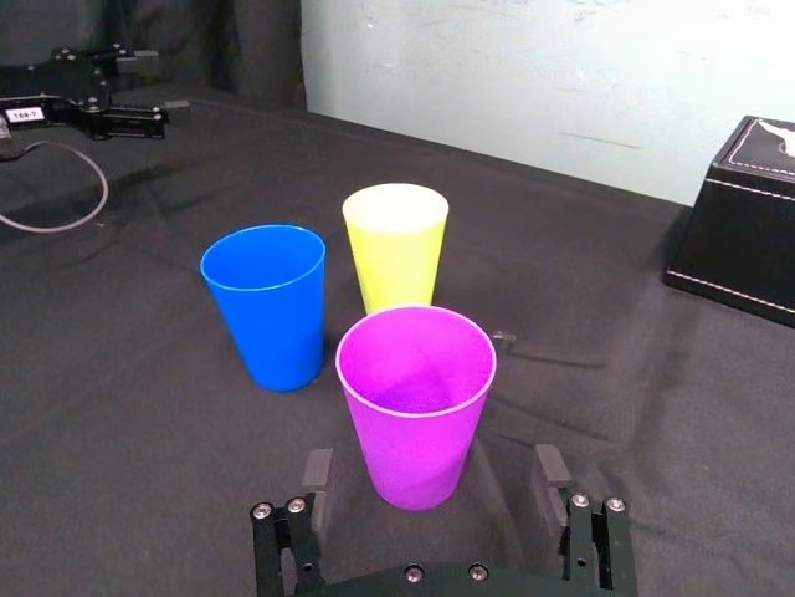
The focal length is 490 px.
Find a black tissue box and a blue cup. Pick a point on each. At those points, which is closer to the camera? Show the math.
Black tissue box: at (744, 218), depth ≈ 31.5 cm
Blue cup: at (265, 305), depth ≈ 23.7 cm
Depths: 23.7 < 31.5
Answer: blue cup
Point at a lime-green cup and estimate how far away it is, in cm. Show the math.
Pixel: (394, 246)
Edge pixels: (351, 252), (442, 239)
Size in pixels = √((442 − 351)² + (252 − 239)²) = 92 px
True size ≈ 5.5 cm
Distance = focal length × true size ÷ size in pixels = 490 × 5.5 ÷ 92 = 29.3 cm
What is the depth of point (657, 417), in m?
0.272
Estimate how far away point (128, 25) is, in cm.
75.4
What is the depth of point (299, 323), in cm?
25.6
